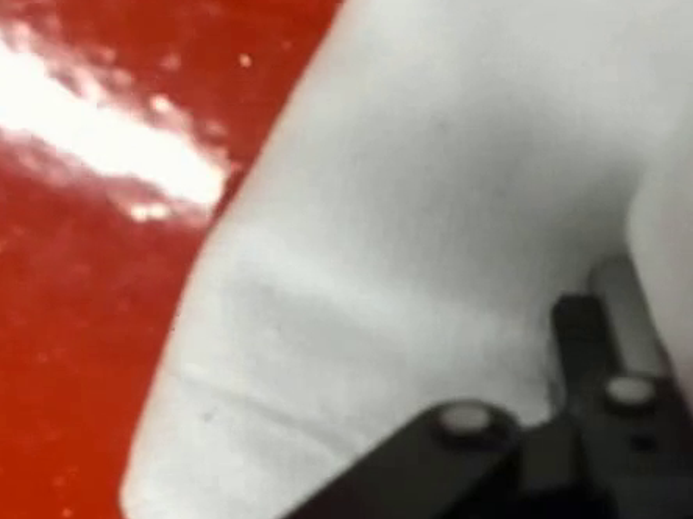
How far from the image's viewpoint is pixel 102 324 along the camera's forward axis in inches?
7.86

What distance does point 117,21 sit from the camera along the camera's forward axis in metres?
0.178

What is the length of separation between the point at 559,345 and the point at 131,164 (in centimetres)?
7.8

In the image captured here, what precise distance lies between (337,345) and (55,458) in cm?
7.1

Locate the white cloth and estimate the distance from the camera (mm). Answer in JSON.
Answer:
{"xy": [498, 42], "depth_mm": 148}

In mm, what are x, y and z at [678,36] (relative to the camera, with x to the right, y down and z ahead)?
(42, -28, 139)

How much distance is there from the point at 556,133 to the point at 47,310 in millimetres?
95

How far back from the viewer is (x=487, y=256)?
0.157 m

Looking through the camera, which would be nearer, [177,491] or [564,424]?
[564,424]

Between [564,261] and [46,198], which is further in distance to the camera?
[46,198]

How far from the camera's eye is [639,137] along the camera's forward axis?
144 mm

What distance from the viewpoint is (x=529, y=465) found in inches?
4.79

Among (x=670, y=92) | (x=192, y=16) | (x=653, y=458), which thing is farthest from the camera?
(x=192, y=16)

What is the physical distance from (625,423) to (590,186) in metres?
0.039

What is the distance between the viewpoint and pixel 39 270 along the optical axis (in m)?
0.196

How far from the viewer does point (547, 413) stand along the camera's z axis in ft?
0.538

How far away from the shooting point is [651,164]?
0.467ft

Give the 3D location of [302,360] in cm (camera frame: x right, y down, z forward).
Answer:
(-0.6, 1.5, 16.7)
